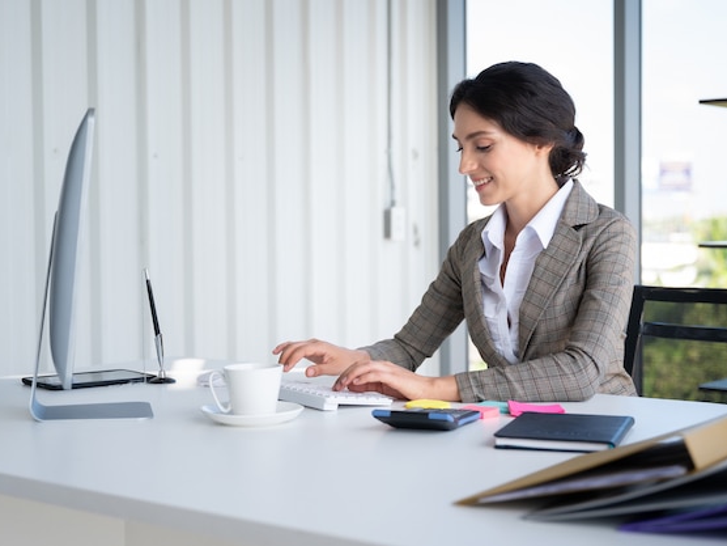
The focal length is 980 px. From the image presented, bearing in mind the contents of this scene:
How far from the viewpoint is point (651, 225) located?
3387mm

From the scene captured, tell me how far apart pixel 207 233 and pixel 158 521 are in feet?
6.66

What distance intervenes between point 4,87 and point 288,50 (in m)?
1.09

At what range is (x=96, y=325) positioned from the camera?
8.50ft

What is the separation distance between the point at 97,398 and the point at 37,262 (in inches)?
38.5

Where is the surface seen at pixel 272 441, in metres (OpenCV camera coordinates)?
(-0.11, 0.21, 1.19)

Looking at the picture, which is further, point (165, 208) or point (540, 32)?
point (540, 32)

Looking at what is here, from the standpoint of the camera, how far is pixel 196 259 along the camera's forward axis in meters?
2.87

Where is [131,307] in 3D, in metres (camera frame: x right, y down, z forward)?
(-0.63, 0.09, 2.66)

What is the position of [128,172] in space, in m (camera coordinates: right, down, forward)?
(-0.64, -0.27, 2.66)

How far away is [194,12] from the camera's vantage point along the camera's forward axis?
2.85 metres

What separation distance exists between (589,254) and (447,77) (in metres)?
2.13

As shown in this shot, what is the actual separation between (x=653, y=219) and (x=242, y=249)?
1.43 m

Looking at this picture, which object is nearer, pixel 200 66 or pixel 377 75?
pixel 200 66

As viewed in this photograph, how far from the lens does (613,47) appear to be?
11.3 ft

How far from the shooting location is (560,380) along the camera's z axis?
5.07ft

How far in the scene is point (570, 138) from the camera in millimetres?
2080

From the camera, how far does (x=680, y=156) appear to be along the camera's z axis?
3.27m

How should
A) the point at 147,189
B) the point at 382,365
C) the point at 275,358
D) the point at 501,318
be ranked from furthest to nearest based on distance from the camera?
the point at 275,358 → the point at 147,189 → the point at 501,318 → the point at 382,365

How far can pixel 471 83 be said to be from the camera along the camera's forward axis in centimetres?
208

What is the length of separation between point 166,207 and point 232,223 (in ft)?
0.90

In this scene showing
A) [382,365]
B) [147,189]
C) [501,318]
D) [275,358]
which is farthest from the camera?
[275,358]

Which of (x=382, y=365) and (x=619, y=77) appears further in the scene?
(x=619, y=77)
